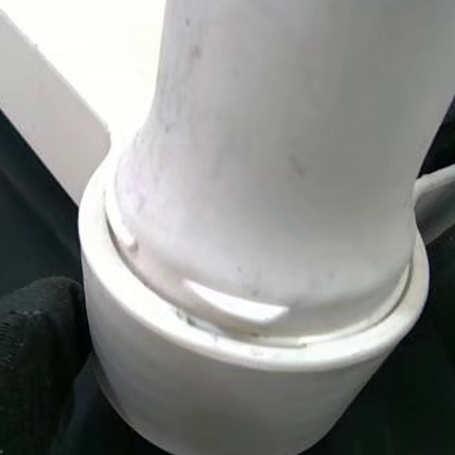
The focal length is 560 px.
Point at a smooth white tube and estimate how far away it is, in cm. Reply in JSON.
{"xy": [323, 30], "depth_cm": 5.2}
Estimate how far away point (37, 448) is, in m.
0.070
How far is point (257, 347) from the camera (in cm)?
6.9
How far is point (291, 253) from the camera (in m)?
0.065
